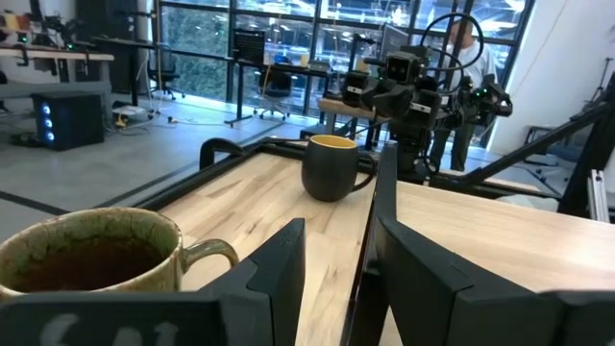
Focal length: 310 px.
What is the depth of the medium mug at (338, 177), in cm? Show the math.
True size ≈ 12.7 cm
Edges: (338, 136), (338, 200)
Size in pixels = 200 − 136 = 64 px
Depth = focal length × true size / size in pixels = 310 × 12.7 / 64 = 61.5 cm
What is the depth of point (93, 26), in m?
3.972
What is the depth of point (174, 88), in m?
5.439
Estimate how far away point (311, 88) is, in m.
4.660
